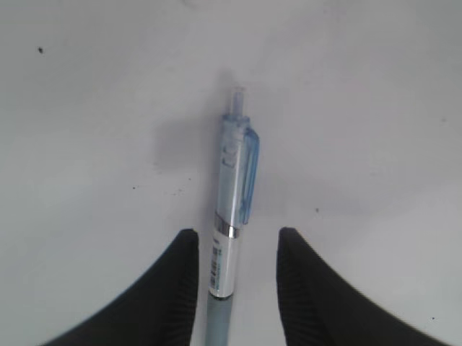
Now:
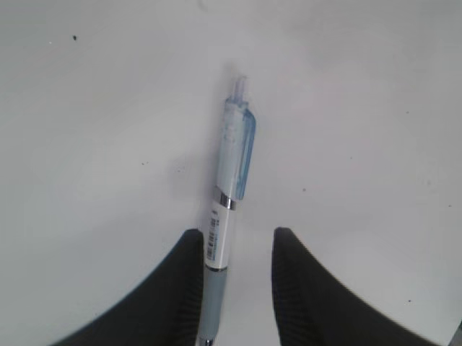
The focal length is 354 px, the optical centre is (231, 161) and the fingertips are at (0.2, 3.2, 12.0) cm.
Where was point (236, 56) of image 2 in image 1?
[232, 63]
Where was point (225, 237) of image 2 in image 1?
[229, 266]
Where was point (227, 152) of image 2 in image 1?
[226, 178]
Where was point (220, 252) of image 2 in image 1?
[224, 281]
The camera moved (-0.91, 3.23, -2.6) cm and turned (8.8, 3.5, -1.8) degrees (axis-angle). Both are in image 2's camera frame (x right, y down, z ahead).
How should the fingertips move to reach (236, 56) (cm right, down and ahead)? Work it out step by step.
In image 1: (232, 63)
Lens distortion: small
Without the rotation = (232, 63) rotated by (-8.8, -3.5, 1.8) degrees = (213, 119)
Parallax in y = 119 - 56 = 63 px
Pixels from centre = 119 - 161 = -42 px
Depth = (focal length * move down - pixels from centre * move ahead) / parallax = (354 * 3.23 - (-42) * (-2.6)) / 63 = (1143.42 - 109.2) / 63 = 1034.22 / 63 = 16.4 cm
Right of the camera = (x - centre x) * depth / focal length = (236 - 231) * 16.4 / 354 = 0.2 cm
Down from the camera = (y - centre y) * depth / focal length = (56 - 161) * 16.4 / 354 = -4.9 cm
Offset = (right, down, depth) - fingertips = (0.2, -4.9, 16.4) - (0.2, 3.2, 12.0) = (0.0, -8.1, 4.4) cm
Between the fingers? no
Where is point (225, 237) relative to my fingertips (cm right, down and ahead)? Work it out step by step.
In image 1: (229, 266)
Lens distortion: small
Without the rotation = (229, 266) rotated by (-8.8, -3.5, 1.8) degrees = (202, 328)
Parallax in y = 328 - 237 = 91 px
Pixels from centre = 328 - 161 = 167 px
Depth = (focal length * move down - pixels from centre * move ahead) / parallax = (354 * 3.23 - 167 * (-2.6)) / 91 = (1143.42 - (-434.2)) / 91 = 1577.62 / 91 = 17.3 cm
Right of the camera = (x - centre x) * depth / focal length = (225 - 231) * 17.3 / 354 = -0.3 cm
Down from the camera = (y - centre y) * depth / focal length = (237 - 161) * 17.3 / 354 = 3.7 cm
Offset = (right, down, depth) - fingertips = (-0.3, 3.7, 17.3) - (0.2, 3.2, 12.0) = (-0.5, 0.5, 5.3) cm
Between the fingers? no
